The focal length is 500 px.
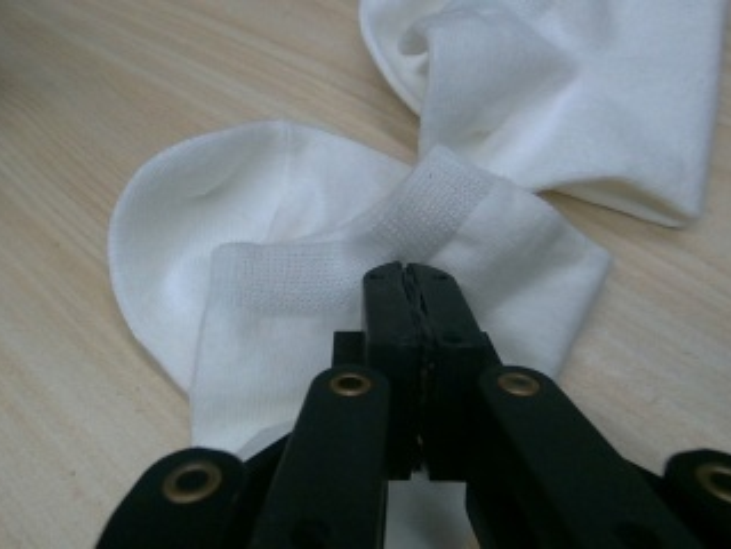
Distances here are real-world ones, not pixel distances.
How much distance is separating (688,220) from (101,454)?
0.15m

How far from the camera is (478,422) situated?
6.9 cm

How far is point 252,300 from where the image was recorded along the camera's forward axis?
9.5 cm

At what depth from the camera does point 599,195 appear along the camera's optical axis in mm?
122

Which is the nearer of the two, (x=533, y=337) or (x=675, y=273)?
(x=533, y=337)

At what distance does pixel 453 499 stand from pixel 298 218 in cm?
6.6

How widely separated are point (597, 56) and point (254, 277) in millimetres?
108

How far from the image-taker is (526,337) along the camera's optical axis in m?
0.09

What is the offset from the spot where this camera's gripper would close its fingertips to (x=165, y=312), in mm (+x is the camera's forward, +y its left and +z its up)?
(9, 57, -3)

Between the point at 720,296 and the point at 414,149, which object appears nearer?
the point at 720,296

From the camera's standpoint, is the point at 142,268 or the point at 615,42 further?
the point at 615,42

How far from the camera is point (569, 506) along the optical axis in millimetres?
49

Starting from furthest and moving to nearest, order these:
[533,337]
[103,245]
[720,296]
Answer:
[103,245] > [720,296] > [533,337]

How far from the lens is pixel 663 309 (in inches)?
4.53

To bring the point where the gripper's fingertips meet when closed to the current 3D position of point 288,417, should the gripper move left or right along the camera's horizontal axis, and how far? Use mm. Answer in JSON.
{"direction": "left", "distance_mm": 22}

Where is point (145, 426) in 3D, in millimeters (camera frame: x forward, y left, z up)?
(113, 51, -35)

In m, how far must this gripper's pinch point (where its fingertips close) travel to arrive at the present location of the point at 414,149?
0.05

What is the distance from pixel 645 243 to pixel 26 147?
0.18 metres

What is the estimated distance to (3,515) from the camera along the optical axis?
0.351 feet

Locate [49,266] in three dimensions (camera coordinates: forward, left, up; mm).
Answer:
(135, 87, 2)

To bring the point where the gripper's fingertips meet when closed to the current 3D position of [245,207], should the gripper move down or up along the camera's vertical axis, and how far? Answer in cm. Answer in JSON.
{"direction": "up", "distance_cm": 2.2}

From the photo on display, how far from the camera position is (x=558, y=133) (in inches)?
4.78

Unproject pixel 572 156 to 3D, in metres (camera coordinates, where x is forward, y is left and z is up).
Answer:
(0.115, -0.048, 0.027)

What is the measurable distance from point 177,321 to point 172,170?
39mm

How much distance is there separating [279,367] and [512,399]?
4.4cm

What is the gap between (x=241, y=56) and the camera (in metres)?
0.16

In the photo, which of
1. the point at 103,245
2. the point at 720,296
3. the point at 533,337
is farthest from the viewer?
the point at 103,245
